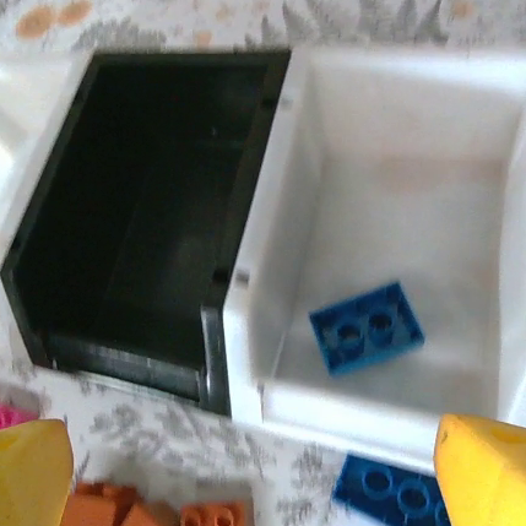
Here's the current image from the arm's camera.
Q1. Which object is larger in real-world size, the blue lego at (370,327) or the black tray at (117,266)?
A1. The black tray.

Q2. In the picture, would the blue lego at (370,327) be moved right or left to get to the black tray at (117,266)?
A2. Left.

